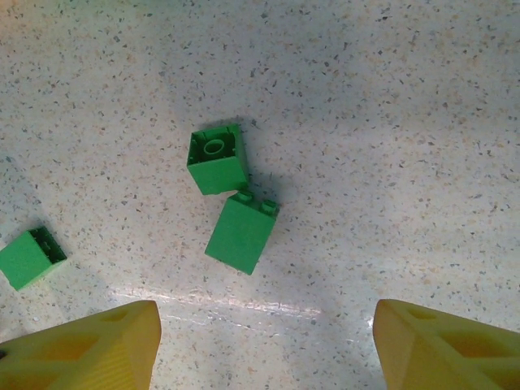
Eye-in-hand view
**Question:** From the camera's view, to which side is the small bright green one-stud brick at (33,253) displaced from the gripper, left or right?
**Answer:** left

**Question:** If a scanner bar swept this photo starting at its right side, which would it pass over sooner, the green lego at (246,221) or the small bright green one-stud brick at (33,253)?
**Answer:** the green lego

